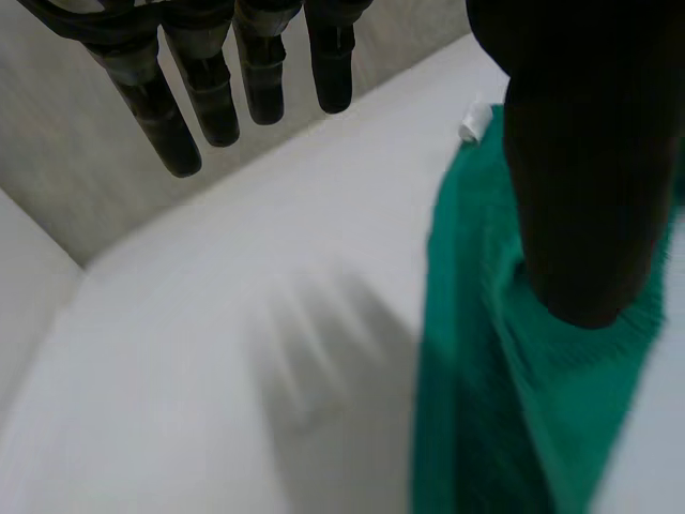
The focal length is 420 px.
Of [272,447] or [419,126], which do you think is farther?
[419,126]

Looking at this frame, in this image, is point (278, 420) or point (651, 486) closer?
point (651, 486)

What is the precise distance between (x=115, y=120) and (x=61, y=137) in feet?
0.257

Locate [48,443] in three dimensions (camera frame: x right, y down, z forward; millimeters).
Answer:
(-216, 134, 305)

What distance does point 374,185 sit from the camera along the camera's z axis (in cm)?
40.3

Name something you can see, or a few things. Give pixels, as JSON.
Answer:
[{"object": "green cloth", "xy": [503, 365]}]

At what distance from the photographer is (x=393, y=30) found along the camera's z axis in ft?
2.331

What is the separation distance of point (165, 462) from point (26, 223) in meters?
0.540

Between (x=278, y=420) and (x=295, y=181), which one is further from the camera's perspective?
(x=295, y=181)

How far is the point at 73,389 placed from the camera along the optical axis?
353mm

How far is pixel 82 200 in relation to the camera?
65.2 centimetres

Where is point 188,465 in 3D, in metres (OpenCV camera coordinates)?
(-0.084, 0.112, 0.227)

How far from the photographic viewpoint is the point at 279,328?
0.289 meters

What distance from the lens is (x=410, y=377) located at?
0.681 ft

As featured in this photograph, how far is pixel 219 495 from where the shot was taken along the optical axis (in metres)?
0.203

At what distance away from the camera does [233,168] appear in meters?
0.712

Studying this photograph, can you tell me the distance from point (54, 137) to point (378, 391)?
0.641 metres

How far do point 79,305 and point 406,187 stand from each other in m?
0.442
